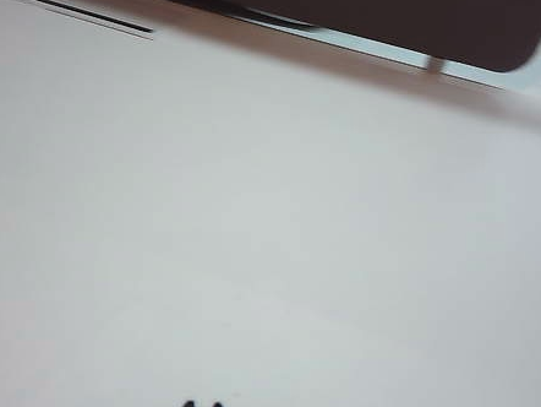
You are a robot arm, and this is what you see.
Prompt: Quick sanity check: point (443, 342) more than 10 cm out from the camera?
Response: yes

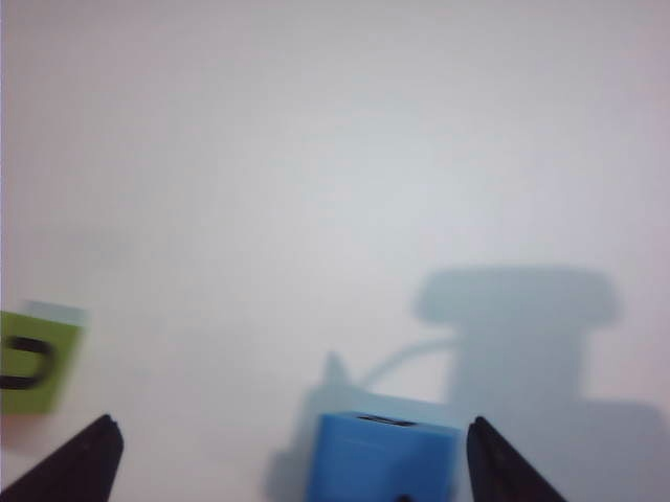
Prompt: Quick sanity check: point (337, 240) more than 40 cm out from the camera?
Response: no

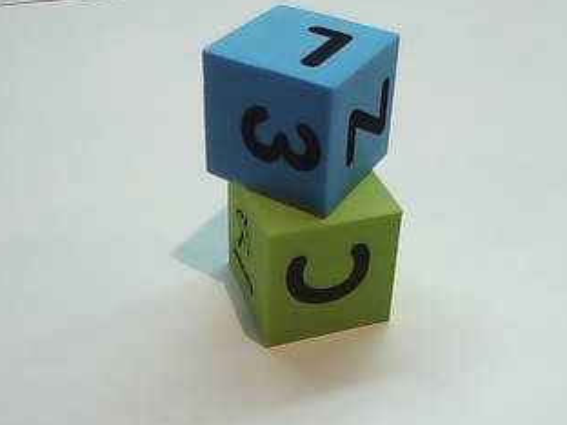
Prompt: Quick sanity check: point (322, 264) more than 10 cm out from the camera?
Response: yes

